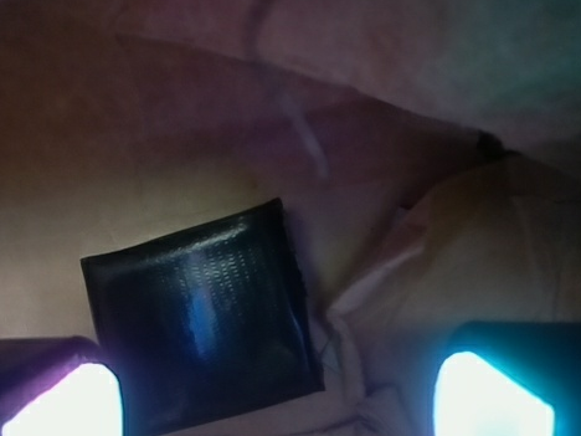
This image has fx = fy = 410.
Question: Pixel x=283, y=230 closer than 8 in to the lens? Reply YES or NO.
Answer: YES.

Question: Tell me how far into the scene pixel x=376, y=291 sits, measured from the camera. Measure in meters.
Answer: 0.107 m.

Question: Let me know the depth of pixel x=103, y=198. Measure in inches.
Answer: 4.2 in.

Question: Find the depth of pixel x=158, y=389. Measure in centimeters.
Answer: 8.3 cm.

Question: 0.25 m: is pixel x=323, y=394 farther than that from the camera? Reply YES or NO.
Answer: NO.

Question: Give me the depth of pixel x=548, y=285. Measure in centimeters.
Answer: 10.8 cm.

